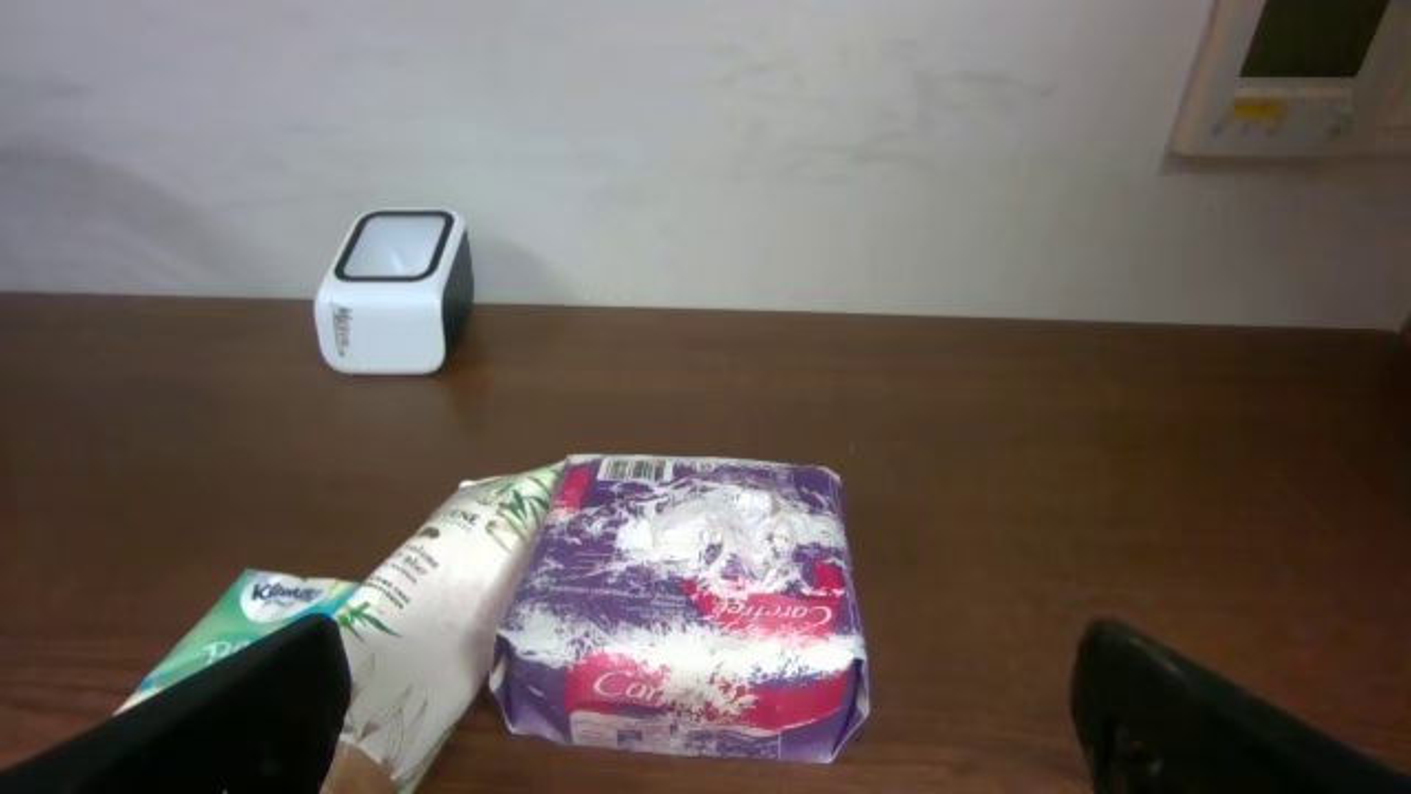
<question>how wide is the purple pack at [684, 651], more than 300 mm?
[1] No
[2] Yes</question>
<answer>[1]</answer>
